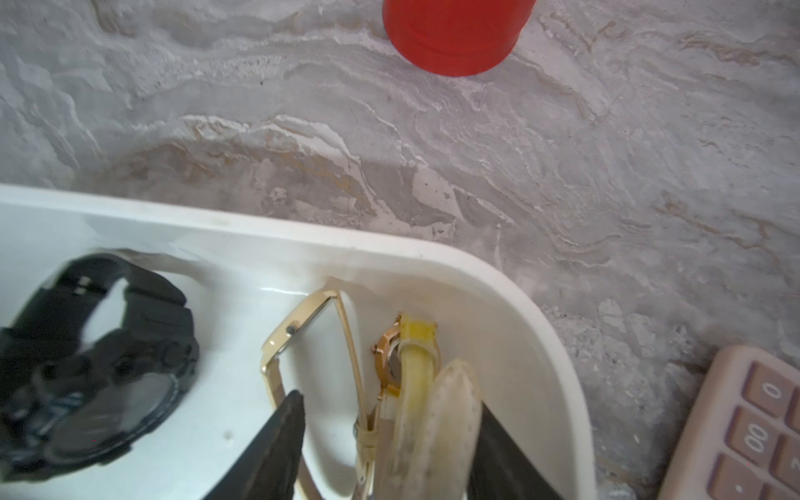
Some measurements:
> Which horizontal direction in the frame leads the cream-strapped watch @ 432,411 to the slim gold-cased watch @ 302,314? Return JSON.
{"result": "left"}
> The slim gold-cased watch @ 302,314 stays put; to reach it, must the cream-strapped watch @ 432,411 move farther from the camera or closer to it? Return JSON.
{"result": "farther"}
